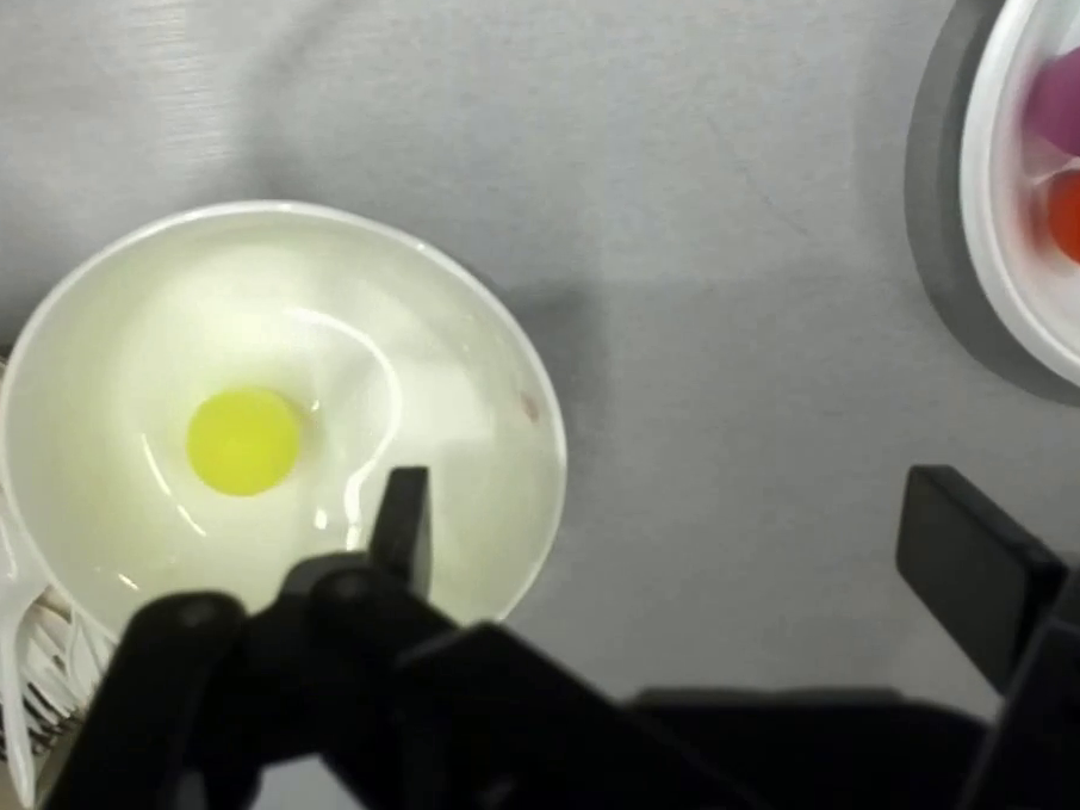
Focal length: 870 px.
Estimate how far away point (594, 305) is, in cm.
34.1
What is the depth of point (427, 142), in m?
0.314
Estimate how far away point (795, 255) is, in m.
0.337
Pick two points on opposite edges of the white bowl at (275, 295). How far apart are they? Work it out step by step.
Real span ≈ 17.2 cm
Edges: (0, 423), (557, 404)
Apparent span = √((557 − 0)² + (423 − 404)²) = 557 px
